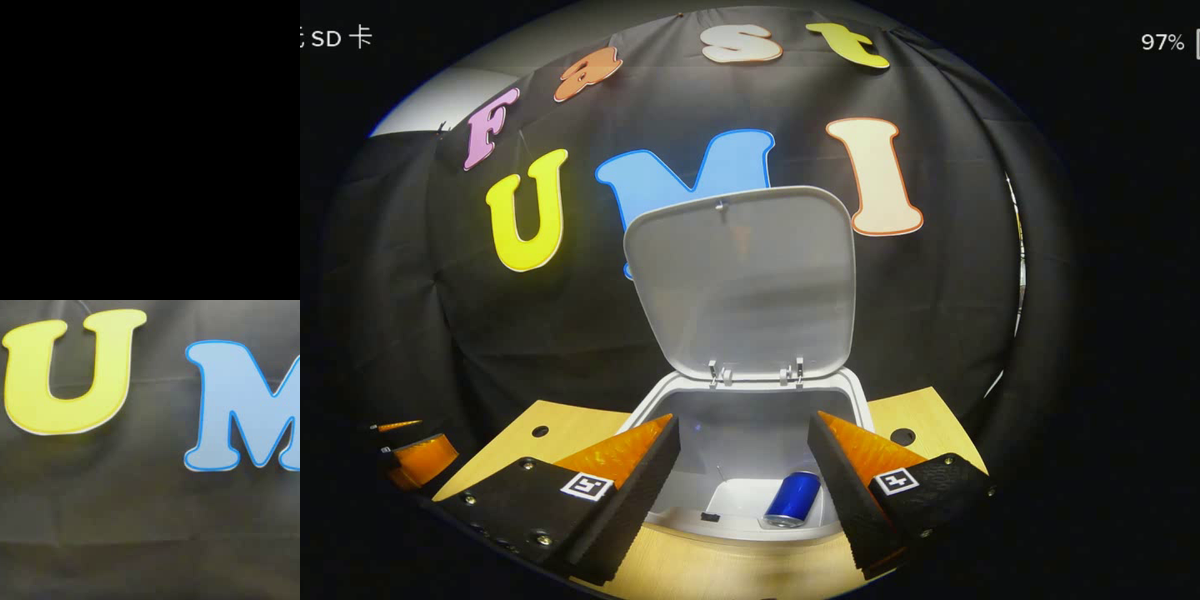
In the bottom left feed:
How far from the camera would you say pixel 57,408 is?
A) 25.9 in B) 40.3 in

A) 25.9 in

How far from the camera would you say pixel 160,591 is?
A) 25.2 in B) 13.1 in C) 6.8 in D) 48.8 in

A) 25.2 in

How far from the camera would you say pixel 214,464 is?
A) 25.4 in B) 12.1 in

A) 25.4 in

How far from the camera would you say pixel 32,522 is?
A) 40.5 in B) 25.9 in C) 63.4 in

B) 25.9 in

